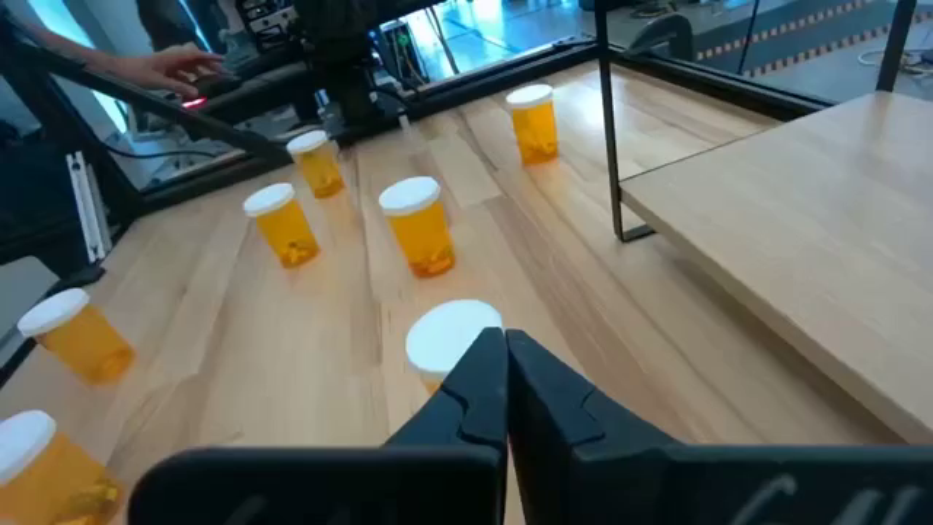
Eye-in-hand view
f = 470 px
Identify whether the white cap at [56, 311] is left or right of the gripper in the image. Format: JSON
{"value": "left"}
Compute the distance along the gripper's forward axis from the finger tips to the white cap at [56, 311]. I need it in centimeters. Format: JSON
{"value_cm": 21.2}
